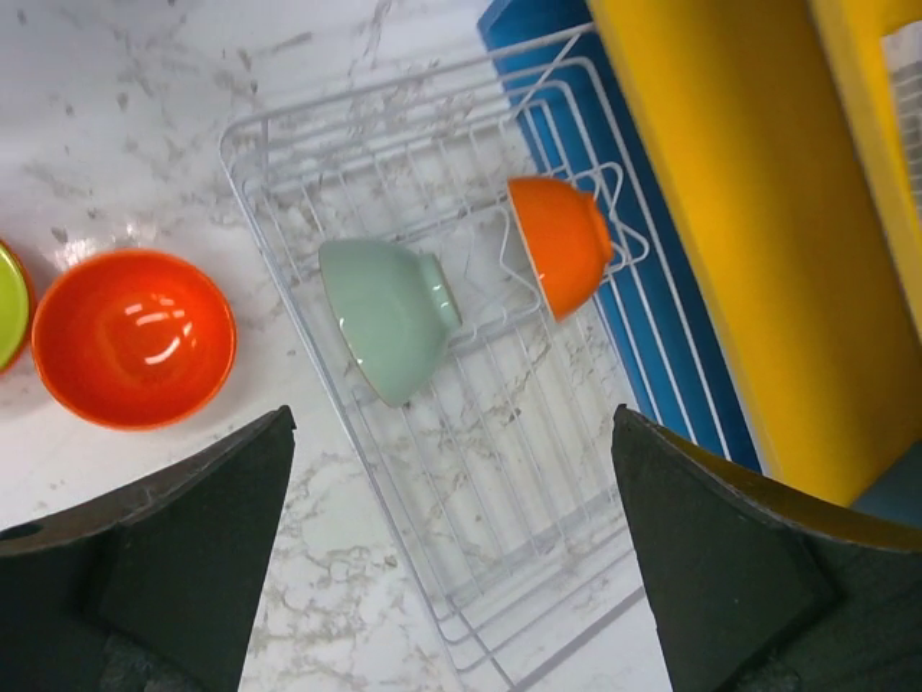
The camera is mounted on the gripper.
### Would the orange bowl at x=133, y=330 survive a crop that discards the right half of the image?
yes

### Is the claim 'the orange bowl at x=133, y=330 is not on the left side of the photo' correct?
no

